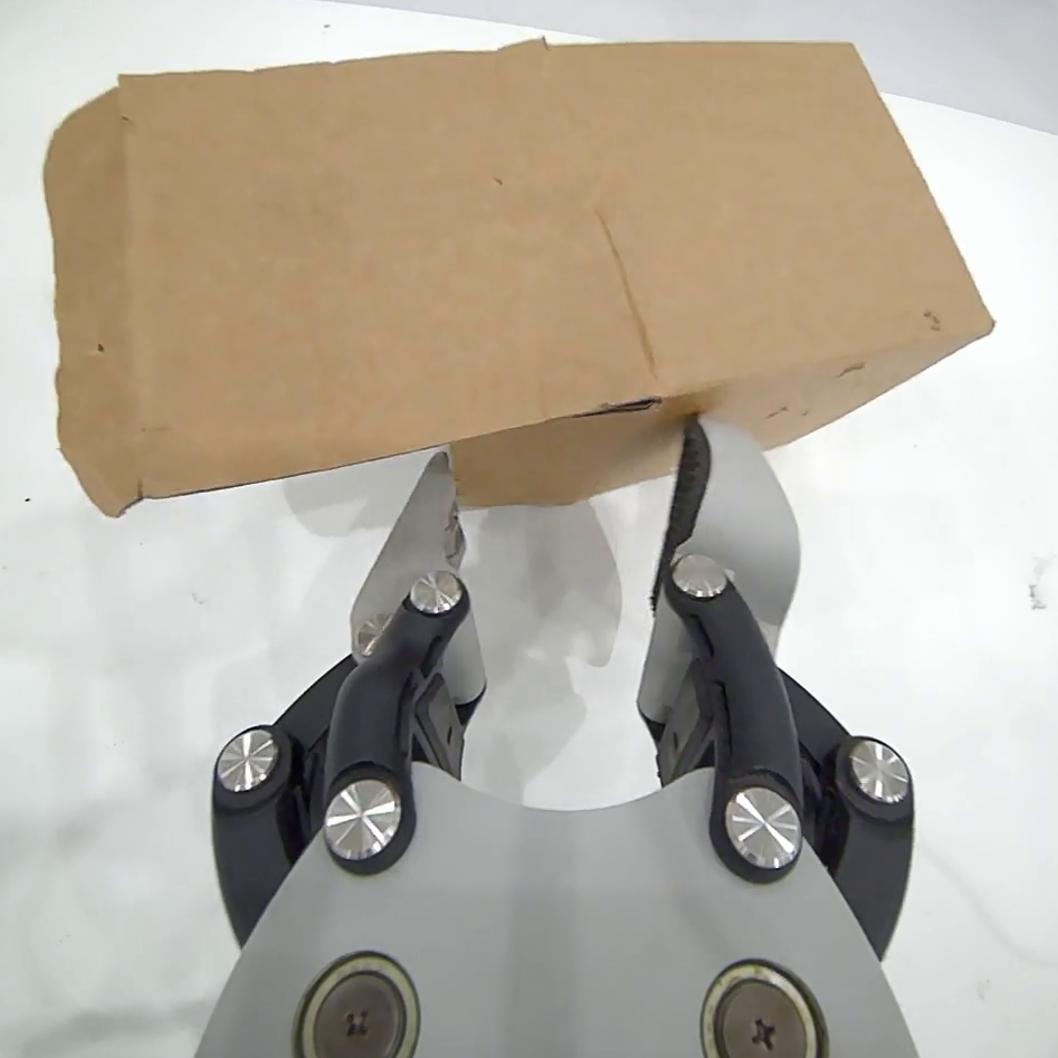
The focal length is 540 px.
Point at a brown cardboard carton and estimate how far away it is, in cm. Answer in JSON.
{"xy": [530, 255], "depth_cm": 9.3}
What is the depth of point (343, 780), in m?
0.061
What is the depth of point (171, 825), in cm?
12.8
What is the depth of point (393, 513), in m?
0.158
